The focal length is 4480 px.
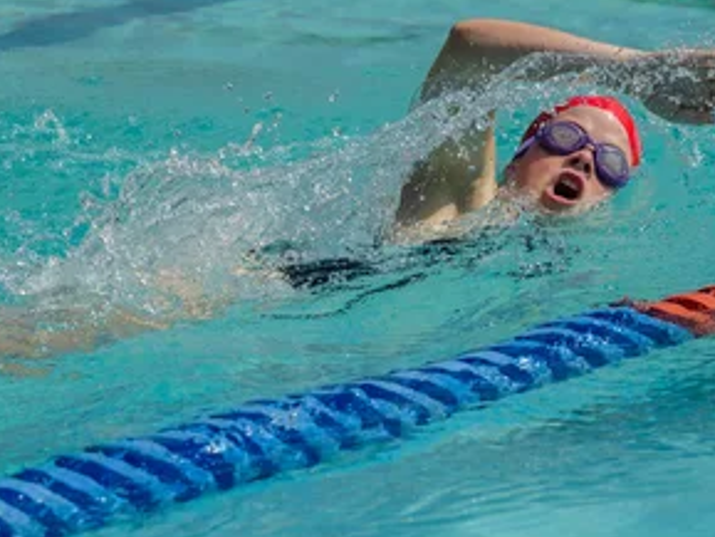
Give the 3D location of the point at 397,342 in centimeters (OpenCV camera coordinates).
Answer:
(7, 13, 791)

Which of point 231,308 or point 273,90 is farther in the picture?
point 273,90

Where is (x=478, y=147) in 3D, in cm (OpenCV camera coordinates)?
(24, -24, 893)

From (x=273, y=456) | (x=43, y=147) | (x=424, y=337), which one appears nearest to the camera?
(x=273, y=456)

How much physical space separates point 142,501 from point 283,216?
2730 millimetres

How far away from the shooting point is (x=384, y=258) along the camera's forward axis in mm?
8574

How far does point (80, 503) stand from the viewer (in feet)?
20.3

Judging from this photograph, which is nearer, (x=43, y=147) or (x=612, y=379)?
(x=612, y=379)

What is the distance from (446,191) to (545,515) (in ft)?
8.50

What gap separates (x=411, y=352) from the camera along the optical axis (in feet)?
25.4

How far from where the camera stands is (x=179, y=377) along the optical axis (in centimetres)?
754

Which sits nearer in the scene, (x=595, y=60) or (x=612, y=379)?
(x=612, y=379)

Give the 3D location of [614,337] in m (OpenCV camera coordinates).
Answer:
(0.42, 0.11, 7.37)

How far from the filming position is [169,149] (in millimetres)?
10049

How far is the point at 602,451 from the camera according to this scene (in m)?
6.78

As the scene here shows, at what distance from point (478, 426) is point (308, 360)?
764mm

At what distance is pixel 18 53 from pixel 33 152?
4.41 ft

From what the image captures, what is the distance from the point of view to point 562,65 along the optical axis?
882cm

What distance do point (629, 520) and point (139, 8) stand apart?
19.3 feet

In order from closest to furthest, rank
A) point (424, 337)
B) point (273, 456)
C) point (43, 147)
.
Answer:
point (273, 456), point (424, 337), point (43, 147)

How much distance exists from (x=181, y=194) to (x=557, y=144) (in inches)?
32.5

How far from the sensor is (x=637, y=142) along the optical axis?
9.08 meters

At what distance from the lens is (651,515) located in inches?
250
